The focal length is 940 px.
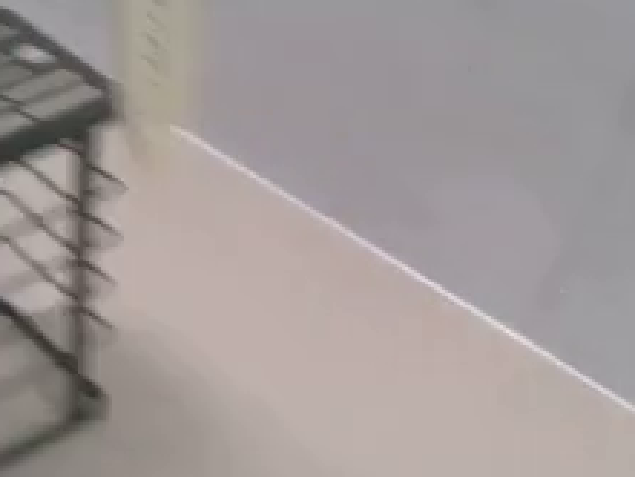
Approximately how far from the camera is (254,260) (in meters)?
0.652

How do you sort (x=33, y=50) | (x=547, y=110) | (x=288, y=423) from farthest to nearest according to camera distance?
(x=547, y=110), (x=288, y=423), (x=33, y=50)

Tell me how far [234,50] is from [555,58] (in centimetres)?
30.0

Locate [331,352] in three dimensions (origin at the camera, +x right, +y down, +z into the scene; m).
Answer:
(0.008, 0.071, 0.594)

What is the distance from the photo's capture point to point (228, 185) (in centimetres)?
71.8

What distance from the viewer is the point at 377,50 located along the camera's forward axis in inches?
29.38

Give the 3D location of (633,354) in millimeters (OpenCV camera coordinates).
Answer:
(229, 85, 696)

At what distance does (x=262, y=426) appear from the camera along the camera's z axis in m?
0.531

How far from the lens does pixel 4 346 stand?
529mm

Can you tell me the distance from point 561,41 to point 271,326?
28.3cm

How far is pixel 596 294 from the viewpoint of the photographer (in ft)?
2.317

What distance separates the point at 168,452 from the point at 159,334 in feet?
0.301

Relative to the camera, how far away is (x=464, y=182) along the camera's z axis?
2.436 feet

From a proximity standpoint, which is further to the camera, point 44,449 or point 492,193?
point 492,193

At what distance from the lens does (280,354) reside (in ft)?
1.905

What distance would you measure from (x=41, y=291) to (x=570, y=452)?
336 millimetres

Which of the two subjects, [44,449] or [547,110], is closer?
[44,449]

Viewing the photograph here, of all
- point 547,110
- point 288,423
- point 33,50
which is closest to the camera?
point 33,50

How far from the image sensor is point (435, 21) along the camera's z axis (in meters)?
0.707

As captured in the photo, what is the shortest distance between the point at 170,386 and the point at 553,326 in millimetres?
326

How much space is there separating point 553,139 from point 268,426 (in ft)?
1.007

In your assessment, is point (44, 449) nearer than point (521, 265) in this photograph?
Yes

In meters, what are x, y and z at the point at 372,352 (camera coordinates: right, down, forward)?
(0.033, 0.072, 0.603)
